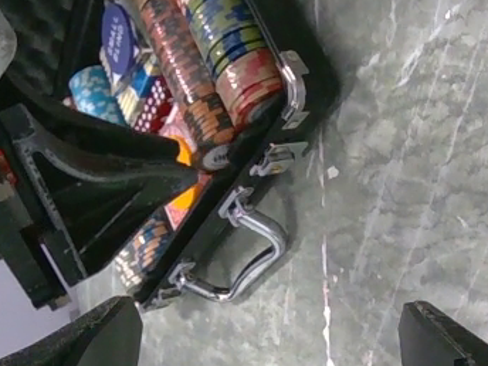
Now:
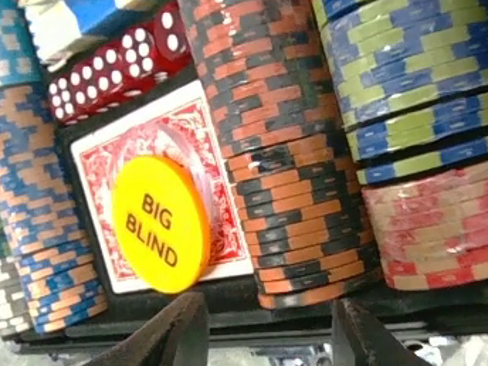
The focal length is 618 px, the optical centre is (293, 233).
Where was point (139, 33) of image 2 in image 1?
[157, 82]
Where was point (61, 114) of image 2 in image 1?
hidden
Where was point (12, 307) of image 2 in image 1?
[131, 270]
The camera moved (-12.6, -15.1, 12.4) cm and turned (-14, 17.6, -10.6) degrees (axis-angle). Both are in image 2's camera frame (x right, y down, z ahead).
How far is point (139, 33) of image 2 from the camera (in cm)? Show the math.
Same point in image 1: (157, 82)
Lens distortion: small
With the camera's turn undone = (157, 82) rotated by (14, -17.6, 10.6) degrees = (-37, -174)
Parallax in y = -174 - 33 = -207 px
Pixels from centre = -174 - 233 = -407 px
Depth = (focal length * move down - pixels from centre * move ahead) / parallax = (618 * (-15.1) - (-407) * 12.4) / (-207) = (-9331.8 - (-5046.8)) / (-207) = -4285 / (-207) = 20.7 cm
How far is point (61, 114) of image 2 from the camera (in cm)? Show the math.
Same point in image 1: hidden, so can't triangulate
Depth by eye: about 24.7 cm
